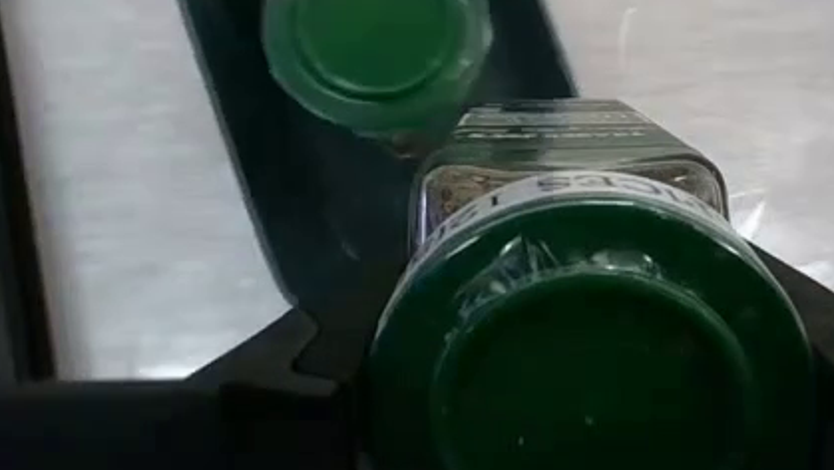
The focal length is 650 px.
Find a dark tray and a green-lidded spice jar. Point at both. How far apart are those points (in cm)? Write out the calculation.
Dark tray: at (323, 182), depth ≈ 22.7 cm
Green-lidded spice jar: at (594, 357), depth ≈ 6.4 cm
Difference across the image ≈ 7.0 cm
Depth difference = 22.7 - 6.4 = 16.3 cm
Distance = sqrt(difference across the image^2 + depth difference^2) = sqrt(7.0^2 + 16.3^2) = 17.7 cm
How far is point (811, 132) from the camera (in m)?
0.255
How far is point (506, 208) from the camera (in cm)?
6.7
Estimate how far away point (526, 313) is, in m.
0.063
